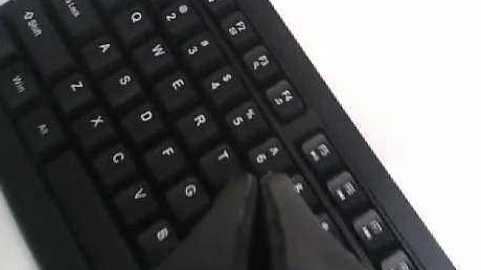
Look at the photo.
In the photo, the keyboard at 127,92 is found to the left of the gripper.
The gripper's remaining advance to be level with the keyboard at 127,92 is 11 cm.
